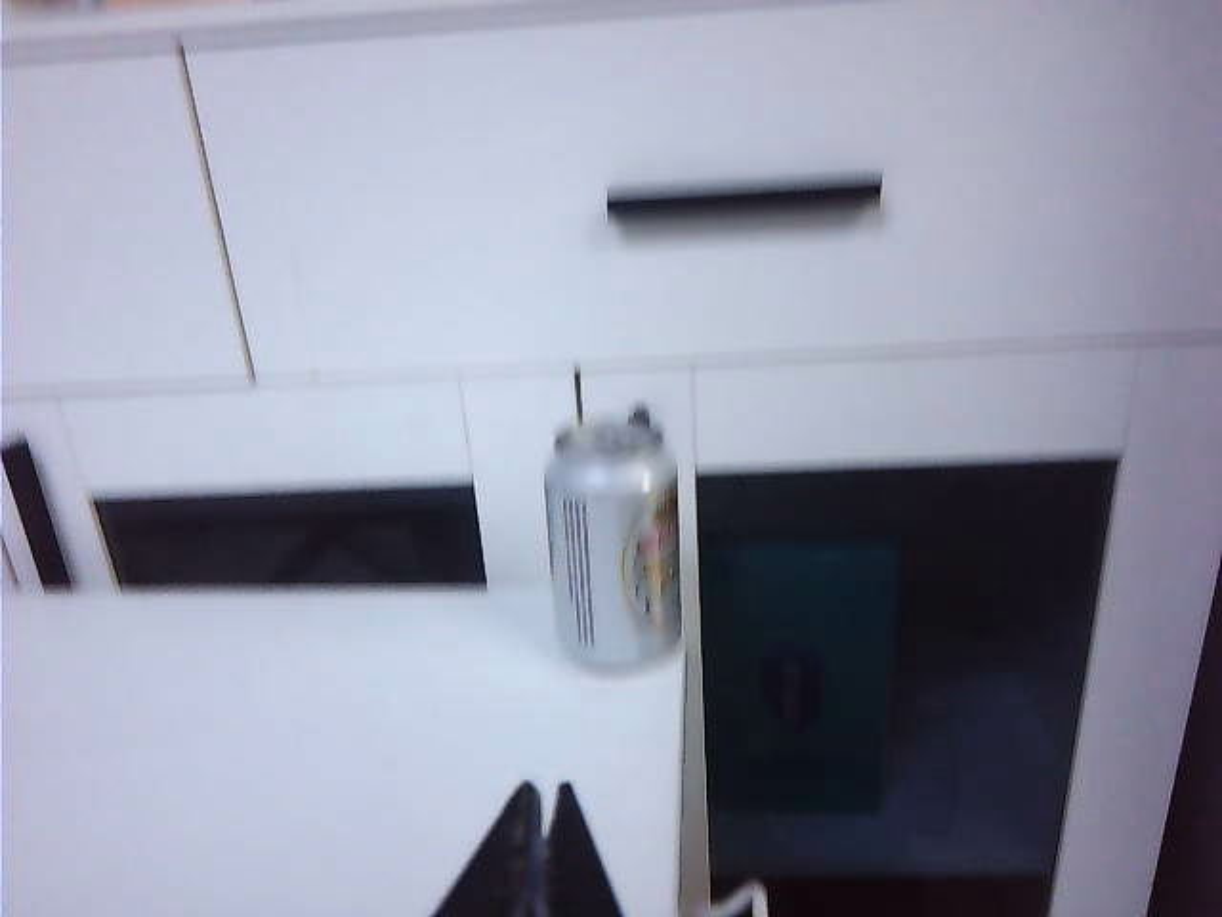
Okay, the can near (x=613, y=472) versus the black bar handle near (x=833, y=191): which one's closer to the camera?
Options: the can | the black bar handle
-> the can
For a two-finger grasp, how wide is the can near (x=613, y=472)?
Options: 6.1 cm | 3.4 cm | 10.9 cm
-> 6.1 cm
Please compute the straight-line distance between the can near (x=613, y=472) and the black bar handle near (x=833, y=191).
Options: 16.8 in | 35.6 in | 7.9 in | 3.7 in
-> 7.9 in
